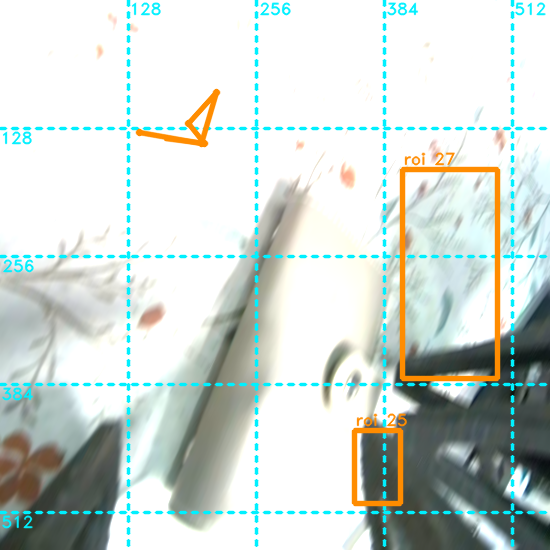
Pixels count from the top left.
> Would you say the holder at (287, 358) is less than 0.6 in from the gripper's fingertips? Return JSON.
{"estimate": false}
